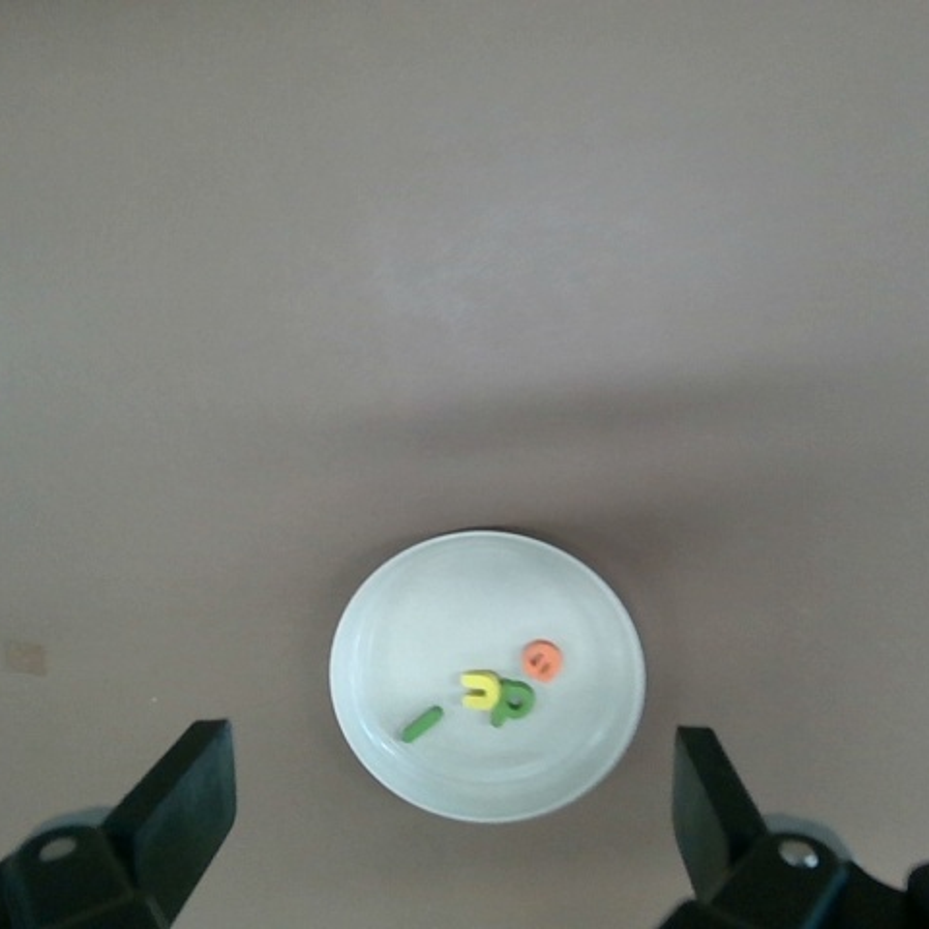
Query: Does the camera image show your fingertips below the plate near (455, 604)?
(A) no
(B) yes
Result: B
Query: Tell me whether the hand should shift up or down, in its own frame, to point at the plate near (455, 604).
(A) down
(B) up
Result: A
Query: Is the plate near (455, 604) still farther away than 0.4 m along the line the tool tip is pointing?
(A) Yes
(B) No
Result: B
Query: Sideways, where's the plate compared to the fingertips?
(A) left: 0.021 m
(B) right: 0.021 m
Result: A
